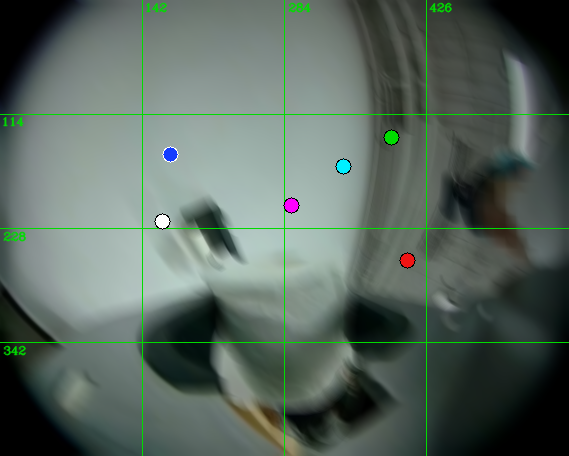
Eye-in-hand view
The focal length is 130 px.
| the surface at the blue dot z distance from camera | 28 centimeters |
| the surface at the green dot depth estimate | 97 centimeters |
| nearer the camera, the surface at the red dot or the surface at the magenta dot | The surface at the magenta dot |
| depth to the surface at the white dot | 32 centimeters |
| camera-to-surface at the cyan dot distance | 82 centimeters |
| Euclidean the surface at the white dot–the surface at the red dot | 258 centimeters |
